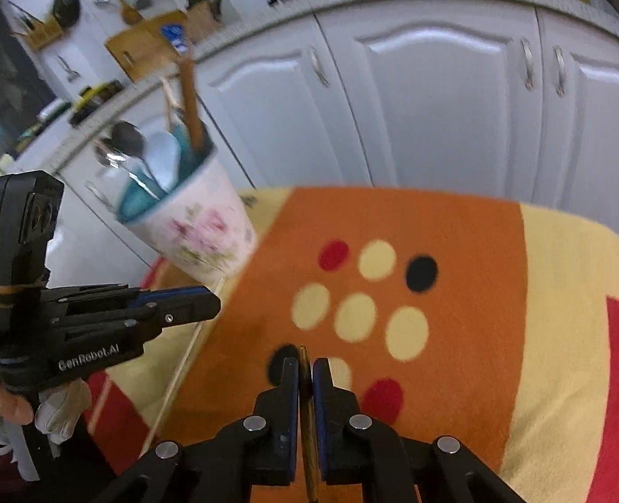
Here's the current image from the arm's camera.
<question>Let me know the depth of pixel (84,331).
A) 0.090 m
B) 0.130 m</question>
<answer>A</answer>
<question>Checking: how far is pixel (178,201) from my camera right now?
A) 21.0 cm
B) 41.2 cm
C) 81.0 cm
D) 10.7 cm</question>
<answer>A</answer>
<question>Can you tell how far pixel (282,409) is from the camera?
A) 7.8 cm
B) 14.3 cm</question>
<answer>A</answer>
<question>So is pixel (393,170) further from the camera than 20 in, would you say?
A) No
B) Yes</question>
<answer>B</answer>
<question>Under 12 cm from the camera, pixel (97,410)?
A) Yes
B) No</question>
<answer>B</answer>
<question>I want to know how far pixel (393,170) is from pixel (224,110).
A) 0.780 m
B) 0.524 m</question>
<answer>B</answer>
